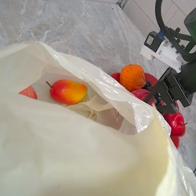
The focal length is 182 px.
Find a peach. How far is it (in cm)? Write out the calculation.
Position in the image: (67, 92)
Opposite edges: (51, 87), (85, 97)
Size in the image = sqrt((85 - 51)^2 + (97 - 87)^2) = 35 px
Physical size: about 7.4 cm
Depth = focal length * physical size / size in the image = 182 * 7.4 / 35 = 38.5 cm
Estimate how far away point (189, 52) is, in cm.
34.3
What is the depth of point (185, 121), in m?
0.64
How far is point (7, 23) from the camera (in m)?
0.46
